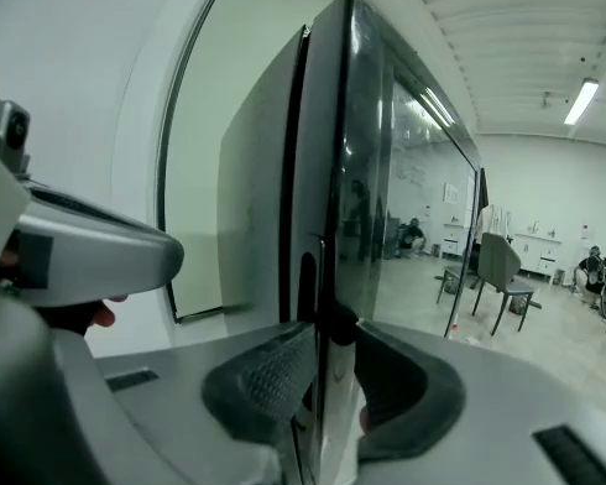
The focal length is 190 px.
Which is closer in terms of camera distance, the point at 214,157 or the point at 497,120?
the point at 214,157

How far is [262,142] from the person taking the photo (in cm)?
13.8

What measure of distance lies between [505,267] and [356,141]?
164.5 cm

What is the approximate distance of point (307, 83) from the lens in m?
0.096

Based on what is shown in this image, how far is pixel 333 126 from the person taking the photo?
0.277ft

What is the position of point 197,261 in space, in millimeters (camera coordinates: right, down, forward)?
(-420, 80, 716)

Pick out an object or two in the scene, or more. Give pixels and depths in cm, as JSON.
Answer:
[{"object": "fridge door", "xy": [350, 154], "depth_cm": 8.6}]

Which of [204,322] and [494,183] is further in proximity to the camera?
[494,183]

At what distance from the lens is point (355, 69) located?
7.5cm

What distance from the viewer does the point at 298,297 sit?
0.376 feet

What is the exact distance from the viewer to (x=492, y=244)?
3.267 ft

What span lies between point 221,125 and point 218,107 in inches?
2.90

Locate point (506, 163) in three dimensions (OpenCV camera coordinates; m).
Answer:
(3.836, -1.459, 2.101)

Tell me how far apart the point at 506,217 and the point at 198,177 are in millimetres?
3401

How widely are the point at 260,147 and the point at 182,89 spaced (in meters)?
0.699

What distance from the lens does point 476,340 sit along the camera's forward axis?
97.1cm

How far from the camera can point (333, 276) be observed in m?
0.097

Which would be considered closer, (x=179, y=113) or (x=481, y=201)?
(x=179, y=113)
